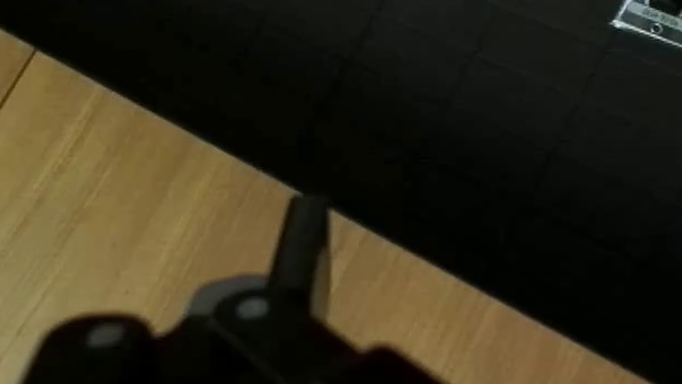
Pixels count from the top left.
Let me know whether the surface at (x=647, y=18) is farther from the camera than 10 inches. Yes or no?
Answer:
yes
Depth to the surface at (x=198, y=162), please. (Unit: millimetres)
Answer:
The surface at (x=198, y=162) sits about 362 millimetres away.
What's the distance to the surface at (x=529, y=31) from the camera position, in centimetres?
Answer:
It's roughly 64.2 centimetres from the lens.
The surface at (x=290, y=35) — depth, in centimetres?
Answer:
Roughly 70.4 centimetres.
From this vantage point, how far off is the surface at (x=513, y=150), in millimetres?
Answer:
624 millimetres from the camera.
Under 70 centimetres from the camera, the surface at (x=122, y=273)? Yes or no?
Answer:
yes
